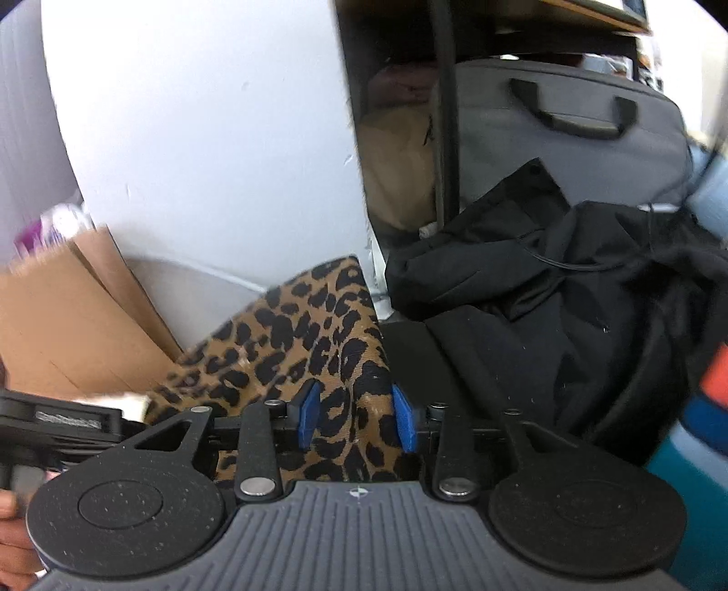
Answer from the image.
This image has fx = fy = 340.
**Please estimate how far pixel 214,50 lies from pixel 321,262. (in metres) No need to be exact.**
It comes to 0.18 m.

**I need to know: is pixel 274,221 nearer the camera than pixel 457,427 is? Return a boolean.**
false

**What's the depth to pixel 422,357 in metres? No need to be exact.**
0.25 m, roughly.

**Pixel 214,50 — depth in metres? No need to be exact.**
0.15 m or so.

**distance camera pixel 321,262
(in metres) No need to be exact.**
0.25 m or so.

